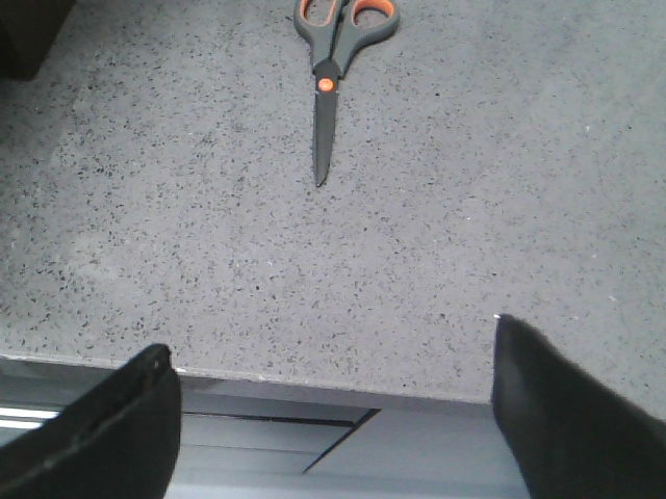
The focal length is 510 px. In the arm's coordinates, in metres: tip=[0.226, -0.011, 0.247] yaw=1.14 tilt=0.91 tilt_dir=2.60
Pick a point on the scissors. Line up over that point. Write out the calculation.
Scissors: pixel (336, 41)
Going straight down, the gripper lands at: (302, 467)
Offset right in the picture ≈ 0.020 m
Offset up in the picture ≈ 0.287 m
Picture right, in the arm's axes = (cos(yaw), sin(yaw)) = (cos(1.14), sin(1.14)) = (0.418, 0.909)
Picture up, in the arm's axes = (-sin(yaw), cos(yaw)) = (-0.909, 0.418)
Move = offset right × picture right + offset up × picture up = 0.020 × (0.418, 0.909) + 0.287 × (-0.909, 0.418) = (-0.253, 0.138) m
Goal = tip + move = (0.226, -0.011) + (-0.253, 0.138) = (-0.027, 0.127) m
Length of the move = √((-0.253)² + 0.138²) = 0.288 m
Lined up to begin with (within 0.02 m)? 0.288 ≥ 0.02, so no
